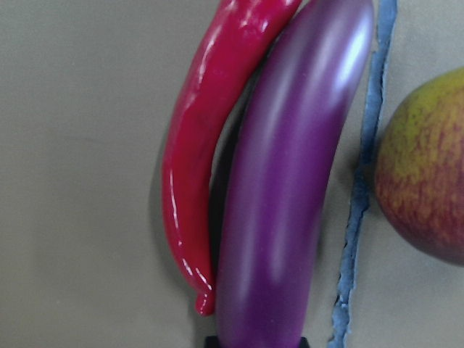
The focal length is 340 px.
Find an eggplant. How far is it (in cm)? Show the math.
Location: (307, 86)
Edges: (233, 158), (327, 181)
Size in pixels = √((327 − 233)² + (181 − 158)²) = 97 px
Physical size ≈ 4.0 cm
Distance from the camera = focal length × physical size ÷ size in pixels = 340 × 4.0 ÷ 97 = 14.0 cm
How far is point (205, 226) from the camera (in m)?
0.158
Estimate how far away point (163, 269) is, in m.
0.168
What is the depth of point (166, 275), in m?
0.168
